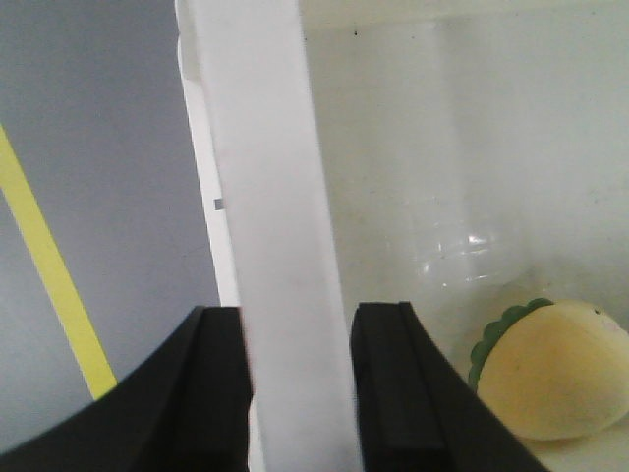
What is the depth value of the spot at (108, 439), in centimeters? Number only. 6.5
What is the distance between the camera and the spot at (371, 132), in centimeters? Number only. 30.2
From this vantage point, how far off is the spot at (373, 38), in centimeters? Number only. 30.4
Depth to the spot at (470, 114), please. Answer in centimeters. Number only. 30.8
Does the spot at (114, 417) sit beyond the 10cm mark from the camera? nope
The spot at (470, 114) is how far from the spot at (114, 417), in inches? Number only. 11.3
